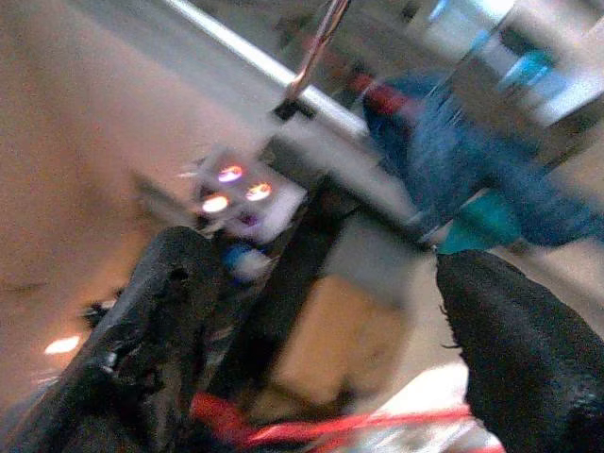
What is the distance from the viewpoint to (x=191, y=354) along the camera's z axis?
0.070 metres

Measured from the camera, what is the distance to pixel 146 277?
0.070 m

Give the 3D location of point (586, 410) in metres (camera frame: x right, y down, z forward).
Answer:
(0.042, 0.028, 0.057)

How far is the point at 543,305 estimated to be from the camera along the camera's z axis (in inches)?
2.71

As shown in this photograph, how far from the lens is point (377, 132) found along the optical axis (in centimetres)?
59.3

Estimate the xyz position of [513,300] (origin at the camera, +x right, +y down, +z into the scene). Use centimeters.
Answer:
(4.0, 1.5, 7.2)

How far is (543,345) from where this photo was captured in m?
0.063

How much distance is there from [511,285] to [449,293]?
1.8 cm

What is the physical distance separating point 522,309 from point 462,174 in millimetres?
363

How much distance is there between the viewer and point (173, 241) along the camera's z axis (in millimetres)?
83

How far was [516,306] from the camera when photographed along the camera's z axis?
0.071 metres

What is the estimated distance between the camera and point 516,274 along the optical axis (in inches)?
3.13

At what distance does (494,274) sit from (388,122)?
54.0cm

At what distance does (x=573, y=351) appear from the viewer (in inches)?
2.39

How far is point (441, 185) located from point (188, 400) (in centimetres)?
39.3

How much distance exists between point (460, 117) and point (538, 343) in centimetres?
38.9

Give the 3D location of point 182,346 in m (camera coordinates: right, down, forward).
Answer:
(-0.022, 0.022, 0.068)

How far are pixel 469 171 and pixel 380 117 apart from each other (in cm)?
23.0
